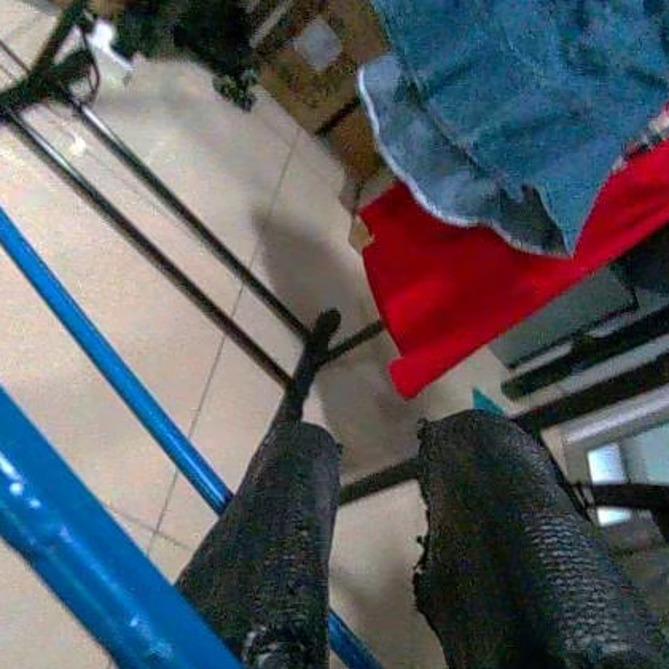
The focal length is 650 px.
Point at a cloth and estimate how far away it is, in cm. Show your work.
Pixel: (507, 115)
Edges: (375, 128), (642, 128)
Size in pixels = 642 - 375 = 267 px
Actual size ≈ 32.9 cm
Distance = focal length * actual size / size in pixels = 650 * 32.9 / 267 = 80.1 cm
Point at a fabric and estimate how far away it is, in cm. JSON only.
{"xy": [563, 665], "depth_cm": 5.6}
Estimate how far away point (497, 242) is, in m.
0.851
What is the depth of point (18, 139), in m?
0.937
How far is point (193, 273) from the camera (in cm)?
107.1
